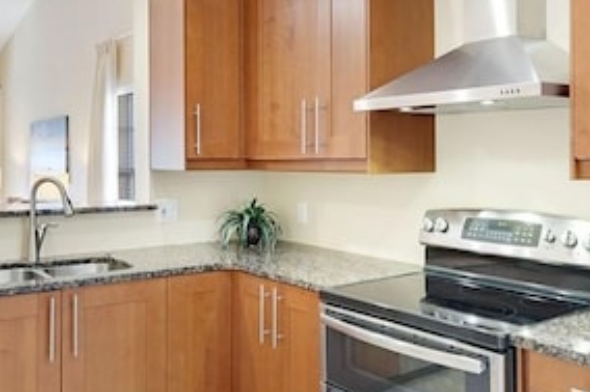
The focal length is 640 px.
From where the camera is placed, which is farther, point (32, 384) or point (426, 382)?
point (32, 384)

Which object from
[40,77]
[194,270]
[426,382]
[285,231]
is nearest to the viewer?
[426,382]

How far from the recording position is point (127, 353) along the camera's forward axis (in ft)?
8.84

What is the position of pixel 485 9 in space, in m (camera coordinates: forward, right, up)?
(2.34, 0.67, 0.67)

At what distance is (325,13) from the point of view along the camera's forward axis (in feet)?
9.10

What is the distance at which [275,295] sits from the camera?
270cm

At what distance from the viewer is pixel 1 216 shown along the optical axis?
9.37 feet

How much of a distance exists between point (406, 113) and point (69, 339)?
5.38ft

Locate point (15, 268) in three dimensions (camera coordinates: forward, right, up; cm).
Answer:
(290, -129, -33)

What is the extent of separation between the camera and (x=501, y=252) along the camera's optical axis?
242cm

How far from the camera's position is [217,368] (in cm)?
295

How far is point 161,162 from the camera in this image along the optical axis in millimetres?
3251

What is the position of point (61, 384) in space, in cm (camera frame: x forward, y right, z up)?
(253, -93, -75)

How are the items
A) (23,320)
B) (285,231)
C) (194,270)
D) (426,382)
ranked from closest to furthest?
(426,382) < (23,320) < (194,270) < (285,231)

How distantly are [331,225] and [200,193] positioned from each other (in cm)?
74

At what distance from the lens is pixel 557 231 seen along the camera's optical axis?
7.50 ft

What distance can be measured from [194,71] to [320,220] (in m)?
1.00

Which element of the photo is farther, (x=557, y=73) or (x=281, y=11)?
(x=281, y=11)

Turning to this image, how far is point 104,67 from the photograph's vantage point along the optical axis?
17.3 feet

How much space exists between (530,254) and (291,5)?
1.51 m

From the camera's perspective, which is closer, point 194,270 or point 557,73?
point 557,73

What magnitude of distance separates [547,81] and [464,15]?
2.25 feet

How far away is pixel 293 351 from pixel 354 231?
30.4 inches
